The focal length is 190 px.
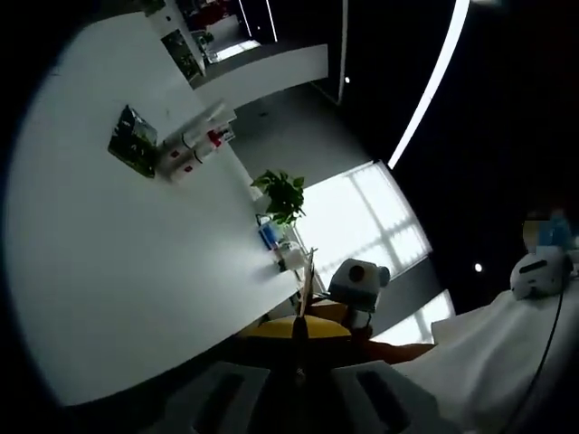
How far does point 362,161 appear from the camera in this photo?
2762 millimetres

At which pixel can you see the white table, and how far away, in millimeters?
(136, 271), 160 millimeters

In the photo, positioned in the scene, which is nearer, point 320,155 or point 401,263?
point 401,263

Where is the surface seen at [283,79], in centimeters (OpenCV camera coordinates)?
(-21.9, -222.8, 220.2)

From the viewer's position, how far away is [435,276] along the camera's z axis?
2320mm

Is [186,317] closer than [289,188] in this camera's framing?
Yes

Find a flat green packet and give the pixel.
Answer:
(133, 142)

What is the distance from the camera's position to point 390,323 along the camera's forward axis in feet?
7.321

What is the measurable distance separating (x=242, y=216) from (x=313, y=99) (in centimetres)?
333.4

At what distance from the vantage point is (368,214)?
2.612m

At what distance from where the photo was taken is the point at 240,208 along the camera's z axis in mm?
834

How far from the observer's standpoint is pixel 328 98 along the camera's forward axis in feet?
9.651

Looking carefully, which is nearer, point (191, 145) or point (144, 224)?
point (144, 224)

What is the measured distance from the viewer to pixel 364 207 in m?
2.641

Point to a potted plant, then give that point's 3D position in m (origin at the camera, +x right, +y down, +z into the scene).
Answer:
[281, 194], at (-0.105, -0.216, 1.206)

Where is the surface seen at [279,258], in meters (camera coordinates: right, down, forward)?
(-0.116, 0.178, 1.147)

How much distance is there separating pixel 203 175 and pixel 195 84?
2427 mm

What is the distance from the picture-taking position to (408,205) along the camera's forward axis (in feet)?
8.523

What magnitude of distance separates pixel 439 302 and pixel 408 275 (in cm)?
79.7

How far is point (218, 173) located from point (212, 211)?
0.290 m
